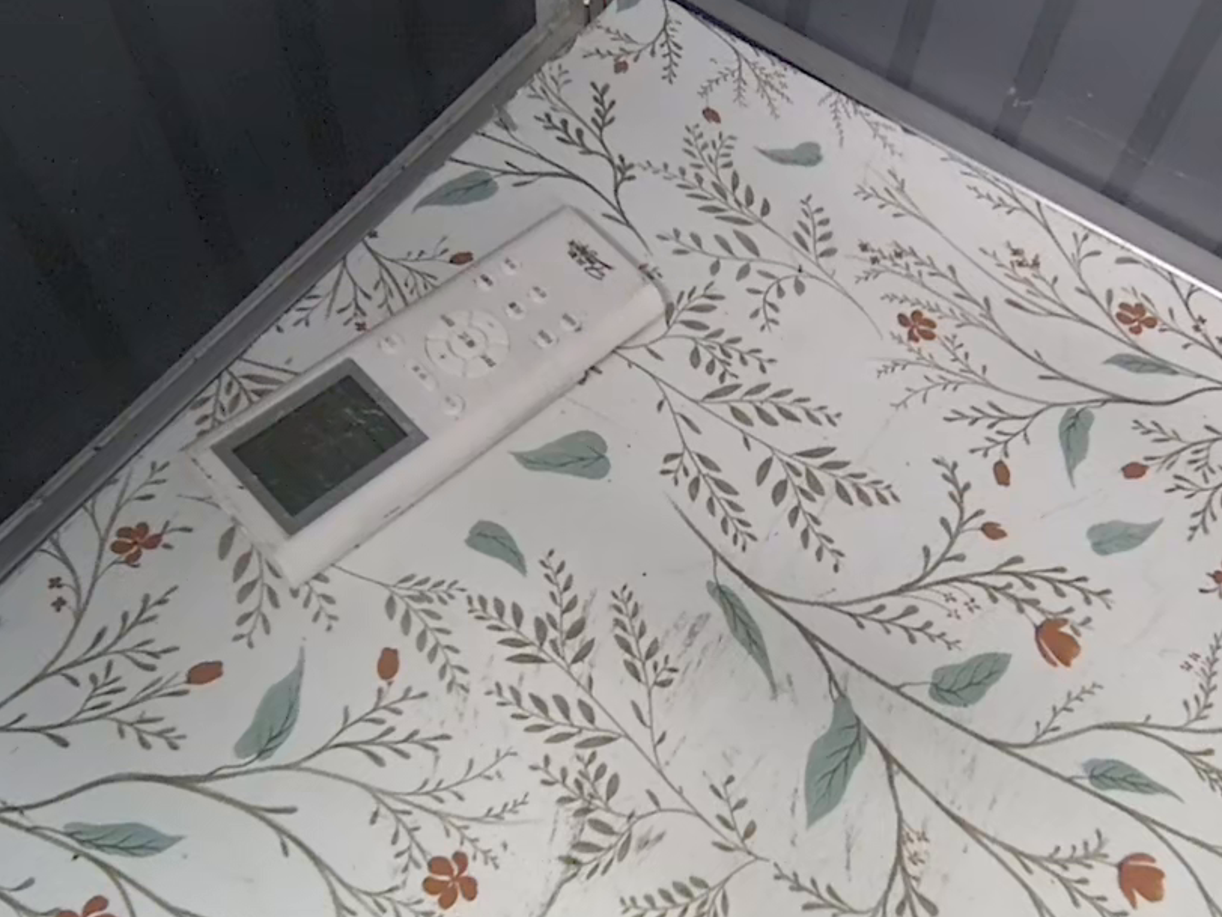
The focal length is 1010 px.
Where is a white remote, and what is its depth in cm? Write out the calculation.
Location: (411, 402)
Endpoints: (238, 520), (631, 258)
Size in pixels = √((631 - 238)² + (520 - 258)²) = 472 px
Actual size ≈ 15.3 cm
Distance from the camera = focal length × actual size / size in pixels = 1010 × 15.3 / 472 = 32.7 cm
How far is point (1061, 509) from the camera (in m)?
0.360
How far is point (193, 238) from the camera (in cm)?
36.8
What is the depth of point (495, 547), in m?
0.322
